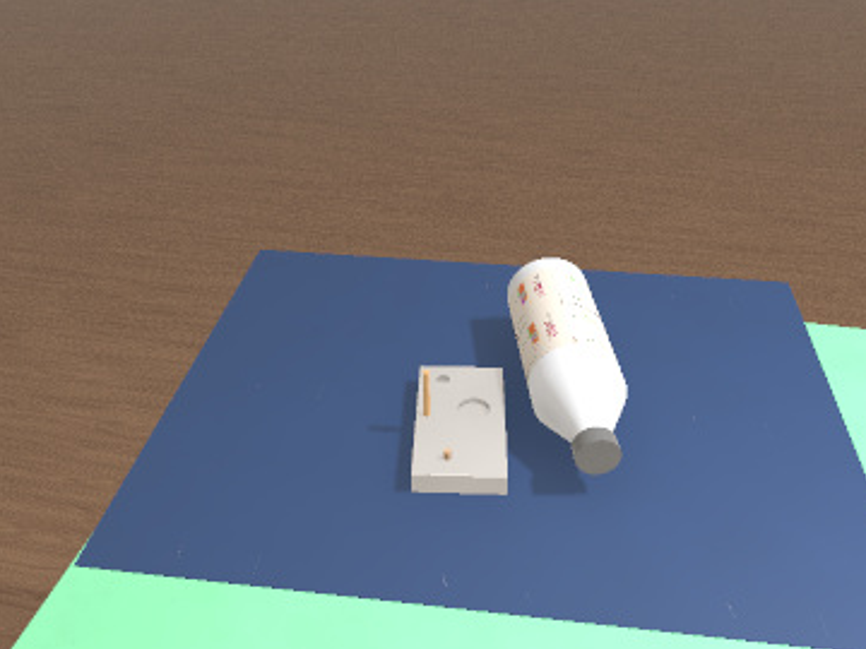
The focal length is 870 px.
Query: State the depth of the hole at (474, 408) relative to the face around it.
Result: approximately 0.4 centimeters
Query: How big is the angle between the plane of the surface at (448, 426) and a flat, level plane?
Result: approximately 1°
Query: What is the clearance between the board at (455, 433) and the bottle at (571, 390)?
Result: approximately 1.6 centimeters
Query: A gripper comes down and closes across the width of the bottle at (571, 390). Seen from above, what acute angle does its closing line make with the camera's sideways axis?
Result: approximately 3°
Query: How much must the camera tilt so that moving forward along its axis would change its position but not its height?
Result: approximately 35°
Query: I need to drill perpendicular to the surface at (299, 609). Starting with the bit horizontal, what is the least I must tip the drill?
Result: approximately 90°
